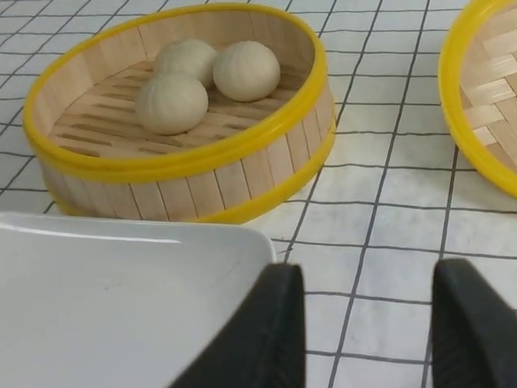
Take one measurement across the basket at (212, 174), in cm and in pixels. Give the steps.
Actual span ≈ 22.3 cm
Edges: (24, 113), (334, 113)
Span in the image = 334 - 24 = 310 px
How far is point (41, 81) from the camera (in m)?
0.567
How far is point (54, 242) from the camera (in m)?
0.490
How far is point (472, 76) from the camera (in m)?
0.524
